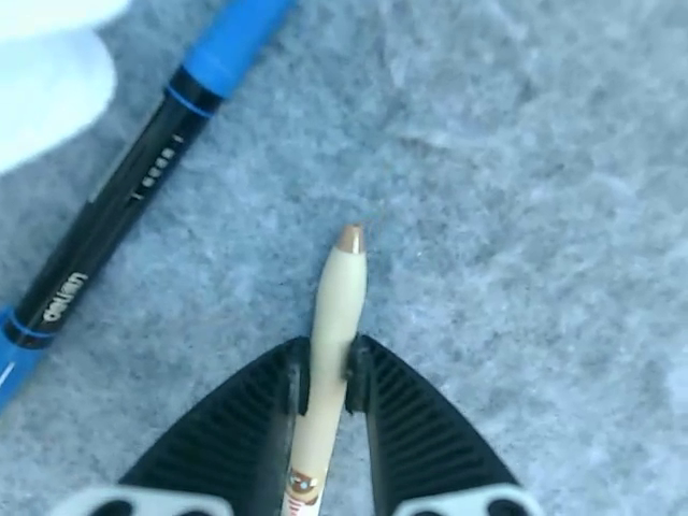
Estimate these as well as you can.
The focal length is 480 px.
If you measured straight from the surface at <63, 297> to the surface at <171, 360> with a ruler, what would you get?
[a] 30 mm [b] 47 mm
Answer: [a]
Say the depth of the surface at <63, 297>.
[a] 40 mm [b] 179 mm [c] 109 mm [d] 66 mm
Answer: [c]
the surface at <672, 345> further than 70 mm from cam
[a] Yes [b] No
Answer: [a]
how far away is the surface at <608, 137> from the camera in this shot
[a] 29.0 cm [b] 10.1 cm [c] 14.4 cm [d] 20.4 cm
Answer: [b]
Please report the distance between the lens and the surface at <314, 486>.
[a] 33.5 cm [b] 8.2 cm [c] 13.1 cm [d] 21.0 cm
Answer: [c]
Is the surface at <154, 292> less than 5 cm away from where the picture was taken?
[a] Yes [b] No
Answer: [b]
